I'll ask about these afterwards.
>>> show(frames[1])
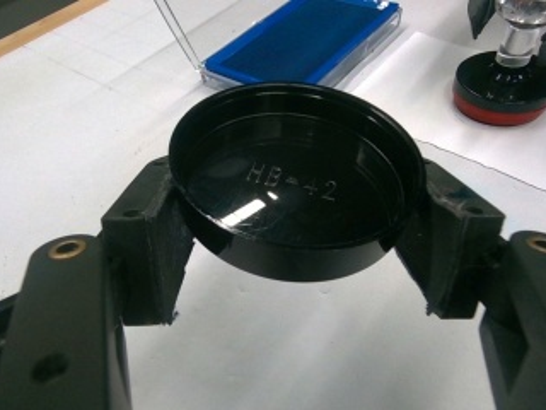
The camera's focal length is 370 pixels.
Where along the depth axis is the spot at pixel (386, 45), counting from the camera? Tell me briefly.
27.5 cm or so.
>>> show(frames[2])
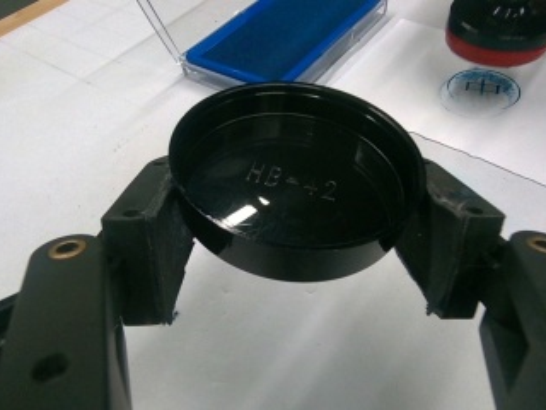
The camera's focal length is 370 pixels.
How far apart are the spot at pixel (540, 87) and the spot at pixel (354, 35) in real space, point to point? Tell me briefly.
Approximately 11.9 cm.
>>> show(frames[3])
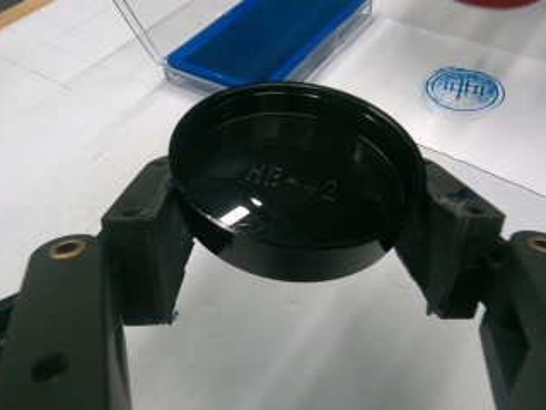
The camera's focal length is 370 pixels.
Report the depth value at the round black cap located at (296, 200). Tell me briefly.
8.5 cm or so.
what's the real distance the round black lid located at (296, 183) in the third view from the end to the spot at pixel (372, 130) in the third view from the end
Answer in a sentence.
I get 2.2 cm.
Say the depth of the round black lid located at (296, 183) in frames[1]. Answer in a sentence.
Its depth is about 8.3 cm.
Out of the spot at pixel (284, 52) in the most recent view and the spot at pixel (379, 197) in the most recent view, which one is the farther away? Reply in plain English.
Farther: the spot at pixel (284, 52) in the most recent view
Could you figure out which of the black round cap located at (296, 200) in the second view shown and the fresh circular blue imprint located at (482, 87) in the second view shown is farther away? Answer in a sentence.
I'd go with the fresh circular blue imprint.
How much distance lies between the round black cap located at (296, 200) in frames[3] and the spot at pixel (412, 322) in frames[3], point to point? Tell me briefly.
Close to 8.7 cm.
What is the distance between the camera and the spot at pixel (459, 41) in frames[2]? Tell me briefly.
Maybe 18.6 cm.
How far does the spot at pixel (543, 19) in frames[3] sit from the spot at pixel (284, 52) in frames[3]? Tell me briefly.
Around 17.7 cm, point to point.
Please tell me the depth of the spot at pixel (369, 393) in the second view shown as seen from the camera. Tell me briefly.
Estimated at 12.9 cm.
